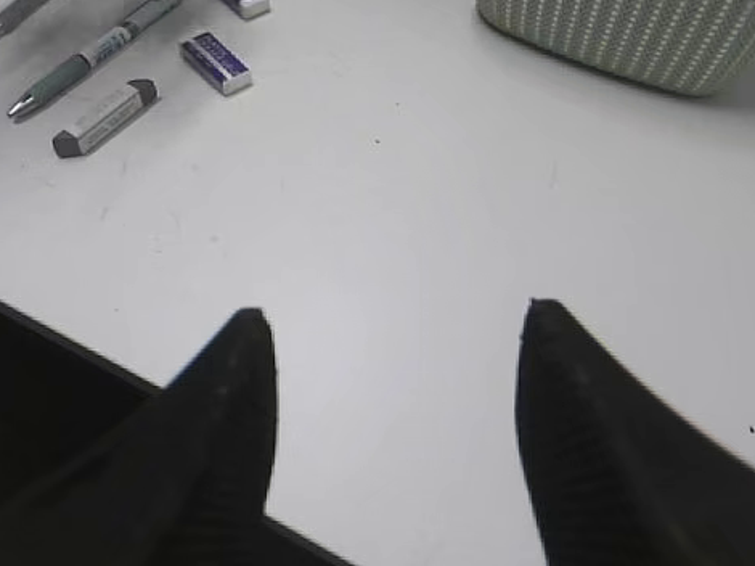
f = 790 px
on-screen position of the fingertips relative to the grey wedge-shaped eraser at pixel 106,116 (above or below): below
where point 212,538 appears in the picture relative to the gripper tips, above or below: below
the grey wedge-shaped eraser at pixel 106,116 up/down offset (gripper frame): down 6 centimeters
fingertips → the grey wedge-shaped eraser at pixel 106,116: 35 centimeters
